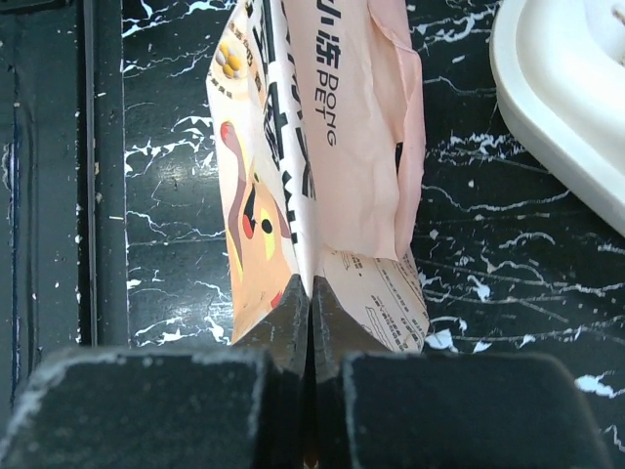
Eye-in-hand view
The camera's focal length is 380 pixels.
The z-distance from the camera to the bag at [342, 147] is 17.9 centimetres.
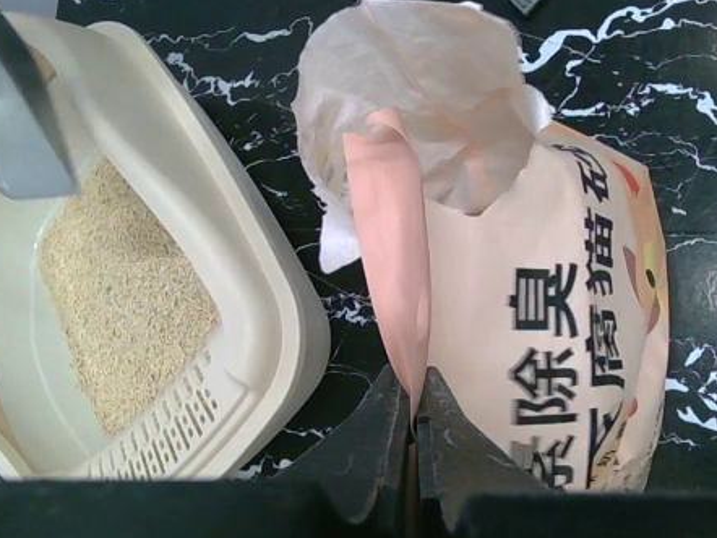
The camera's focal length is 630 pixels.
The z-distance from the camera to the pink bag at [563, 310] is 19.2 centimetres.
